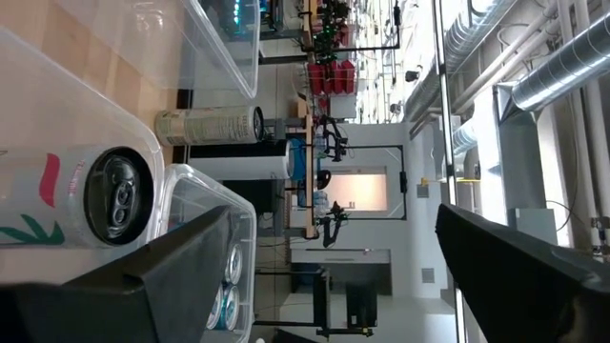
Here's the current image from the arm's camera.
[INFO] TCP lateral offset to the white metal can seen at column 235, row 260: Left: 10 centimetres
[INFO] Hand cam up/down from the gripper's centerline for the white metal can seen at column 235, row 260: Down
[INFO] gripper advance to level with the white metal can seen at column 235, row 260: 24 centimetres
